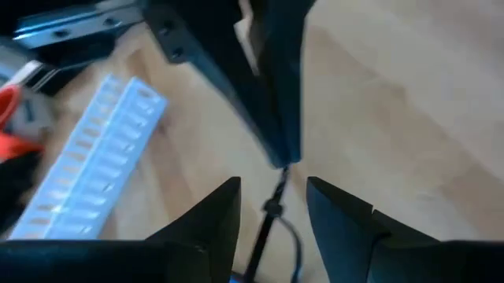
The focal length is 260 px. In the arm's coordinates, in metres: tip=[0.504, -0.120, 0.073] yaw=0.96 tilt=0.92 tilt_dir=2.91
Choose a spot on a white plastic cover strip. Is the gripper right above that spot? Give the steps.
White plastic cover strip: pixel (74, 200)
Spot straight below the gripper: (319, 219)
Error right in the image ≈ -0.201 m
Error up in the image ≈ 0.026 m
Image right, in the arm's axes = (cos(yaw), sin(yaw)) = (cos(0.96), sin(0.96)) = (0.574, 0.819)
Image up, in the arm's axes = (-sin(yaw), cos(yaw)) = (-0.819, 0.574)
Move = error right × image right + error up × image up = -0.201 × (0.574, 0.819) + 0.026 × (-0.819, 0.574) = (-0.137, -0.150) m
Goal = tip + move = (0.504, -0.120) + (-0.137, -0.150) = (0.367, -0.270) m
Length of the move = √((-0.137)² + (-0.150)²) = 0.203 m
Lined up (within 0.02 m)? 0.203 ≥ 0.02, so no
